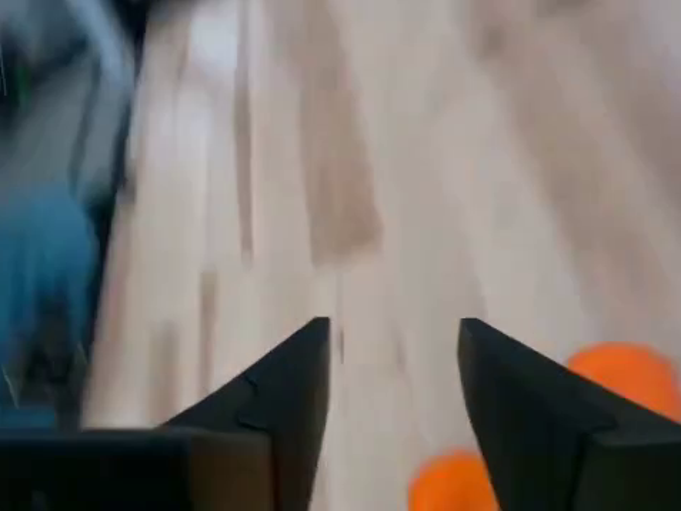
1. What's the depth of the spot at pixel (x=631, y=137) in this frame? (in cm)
22.6 cm
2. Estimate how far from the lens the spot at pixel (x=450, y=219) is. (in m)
0.255 m
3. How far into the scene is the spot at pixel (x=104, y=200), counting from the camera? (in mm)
439 mm
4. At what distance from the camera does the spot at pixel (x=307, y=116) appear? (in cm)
35.5 cm
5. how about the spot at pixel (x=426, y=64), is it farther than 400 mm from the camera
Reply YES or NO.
NO
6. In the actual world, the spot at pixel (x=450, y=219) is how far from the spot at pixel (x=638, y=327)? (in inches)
4.1 in
